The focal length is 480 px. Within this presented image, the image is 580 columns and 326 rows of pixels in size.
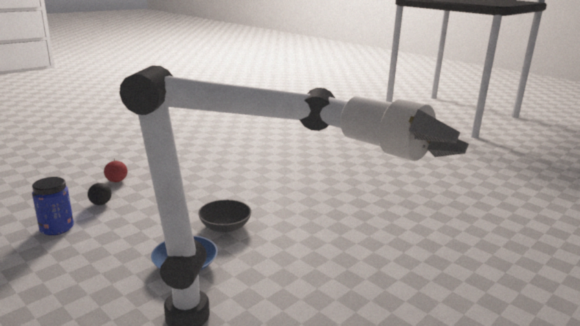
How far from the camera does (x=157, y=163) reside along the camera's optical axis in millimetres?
703

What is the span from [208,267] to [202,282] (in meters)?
0.05

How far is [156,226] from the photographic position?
3.656 ft

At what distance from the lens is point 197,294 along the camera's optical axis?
31.76 inches

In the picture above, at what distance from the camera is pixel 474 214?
3.984 feet

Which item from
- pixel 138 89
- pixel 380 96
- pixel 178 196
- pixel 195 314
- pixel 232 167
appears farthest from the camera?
pixel 380 96

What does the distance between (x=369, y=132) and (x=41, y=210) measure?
747 millimetres

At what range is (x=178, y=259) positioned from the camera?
0.75m

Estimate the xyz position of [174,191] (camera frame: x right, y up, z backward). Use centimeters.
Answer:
(-17.4, -4.3, -72.4)

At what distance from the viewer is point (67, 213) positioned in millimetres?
1064

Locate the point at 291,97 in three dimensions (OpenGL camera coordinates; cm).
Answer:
(0.3, 10.4, -75.6)

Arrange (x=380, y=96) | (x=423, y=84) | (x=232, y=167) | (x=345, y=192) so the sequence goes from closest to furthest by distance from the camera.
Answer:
1. (x=345, y=192)
2. (x=232, y=167)
3. (x=380, y=96)
4. (x=423, y=84)

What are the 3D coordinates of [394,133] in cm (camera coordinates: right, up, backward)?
(14.4, 4.1, -66.1)

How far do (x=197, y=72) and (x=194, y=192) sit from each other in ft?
4.87

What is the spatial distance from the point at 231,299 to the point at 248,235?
22.7cm

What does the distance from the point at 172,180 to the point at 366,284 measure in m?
0.45

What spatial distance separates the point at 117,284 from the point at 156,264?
79 millimetres

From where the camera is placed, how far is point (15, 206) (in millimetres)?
1182

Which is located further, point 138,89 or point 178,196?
point 178,196

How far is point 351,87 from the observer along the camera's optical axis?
2406mm

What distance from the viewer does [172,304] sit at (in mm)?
813

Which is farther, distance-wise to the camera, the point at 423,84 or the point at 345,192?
the point at 423,84

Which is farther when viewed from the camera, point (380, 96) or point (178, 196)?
point (380, 96)
